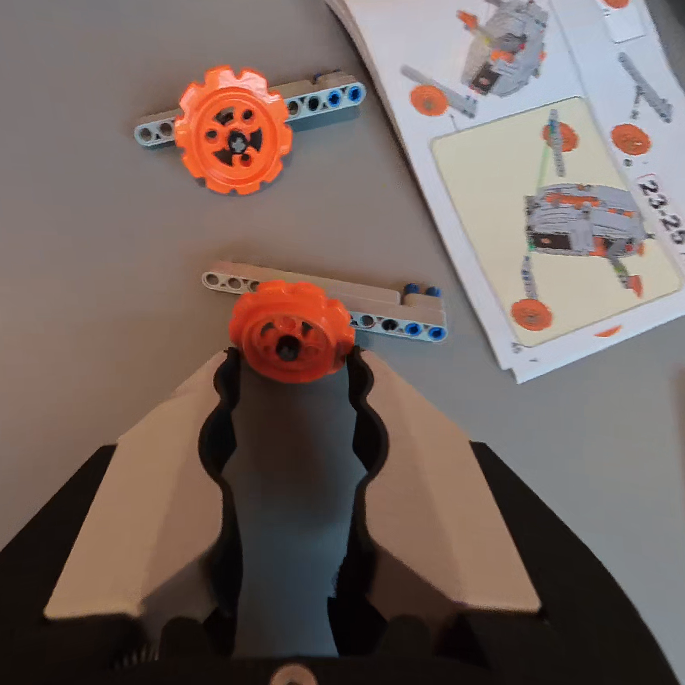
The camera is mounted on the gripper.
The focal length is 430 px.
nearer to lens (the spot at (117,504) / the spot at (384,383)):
The spot at (117,504)
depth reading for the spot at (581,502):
155 millimeters
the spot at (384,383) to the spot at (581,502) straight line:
95 millimeters
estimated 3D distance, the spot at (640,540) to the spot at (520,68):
187 millimeters
